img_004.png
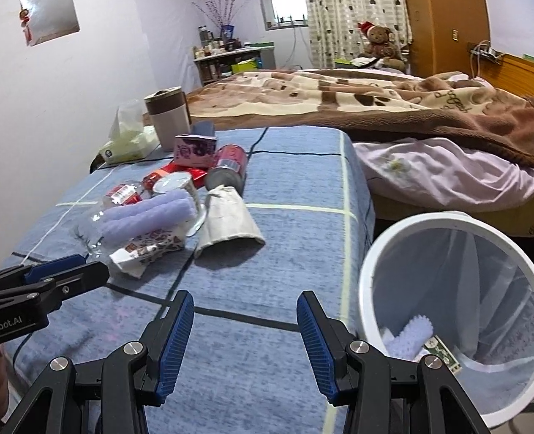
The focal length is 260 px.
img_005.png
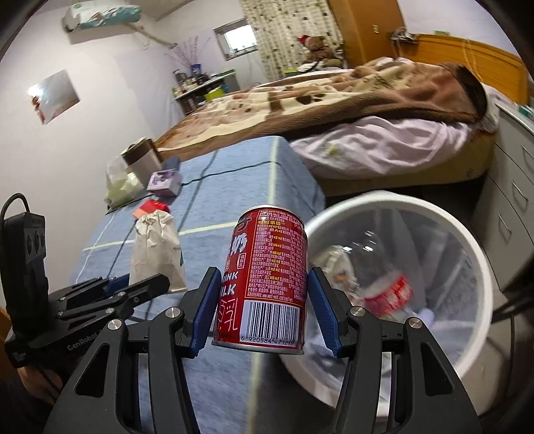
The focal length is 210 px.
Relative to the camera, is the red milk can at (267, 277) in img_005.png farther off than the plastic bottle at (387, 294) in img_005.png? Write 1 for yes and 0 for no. 0
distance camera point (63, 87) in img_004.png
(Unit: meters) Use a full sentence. Point (63, 87) in img_004.png appears at a camera distance of 1.019 metres.
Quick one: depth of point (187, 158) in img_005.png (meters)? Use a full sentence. The distance between the camera and point (187, 158) in img_005.png comes out to 0.689 metres.
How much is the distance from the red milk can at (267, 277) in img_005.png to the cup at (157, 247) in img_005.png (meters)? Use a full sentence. The segment joining the red milk can at (267, 277) in img_005.png and the cup at (157, 247) in img_005.png has a length of 0.120 metres.
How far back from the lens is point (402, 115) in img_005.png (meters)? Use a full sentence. Point (402, 115) in img_005.png has a depth from the camera of 0.451 metres.
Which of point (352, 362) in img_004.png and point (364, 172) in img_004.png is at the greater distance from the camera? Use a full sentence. Between point (352, 362) in img_004.png and point (364, 172) in img_004.png, the object deeper in the scene is point (364, 172) in img_004.png.
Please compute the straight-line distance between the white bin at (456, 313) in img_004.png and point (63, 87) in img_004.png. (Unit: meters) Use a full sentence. The white bin at (456, 313) in img_004.png and point (63, 87) in img_004.png are 1.833 metres apart.
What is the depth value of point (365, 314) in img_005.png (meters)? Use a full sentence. Point (365, 314) in img_005.png is at a depth of 0.071 metres.
